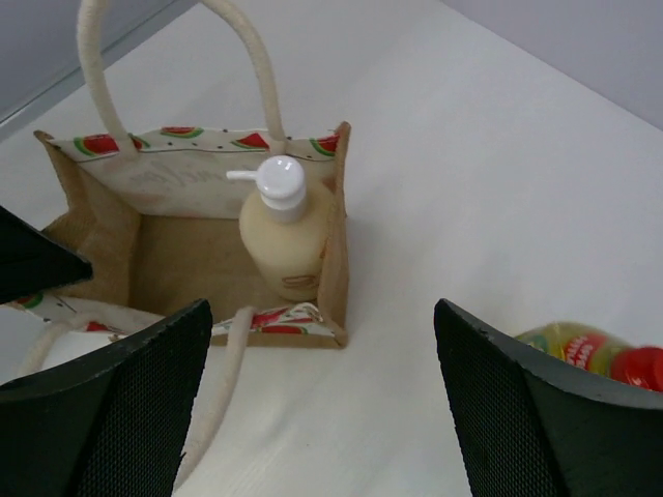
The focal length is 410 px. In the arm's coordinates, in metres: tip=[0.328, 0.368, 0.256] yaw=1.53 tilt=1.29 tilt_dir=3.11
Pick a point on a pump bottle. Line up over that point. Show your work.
Pump bottle: at (282, 233)
Going straight down, the gripper lands at: (325, 381)
Gap right in the image ≈ -0.030 m
Gap up in the image ≈ 0.083 m
Image right, in the arm's axes = (cos(yaw), sin(yaw)) = (cos(1.53), sin(1.53)) = (0.041, 0.999)
Image up, in the arm's axes = (-sin(yaw), cos(yaw)) = (-0.999, 0.041)
Move = gap right * image right + gap up * image up = -0.030 * (0.041, 0.999) + 0.083 * (-0.999, 0.041) = (-0.084, -0.027) m
New position = tip + move = (0.328, 0.368) + (-0.084, -0.027) = (0.244, 0.341) m
Length of the move = sqrt((-0.084)^2 + (-0.027)^2) = 0.088 m
Lined up to begin with (within 0.02 m)? 0.088 >= 0.02, so no
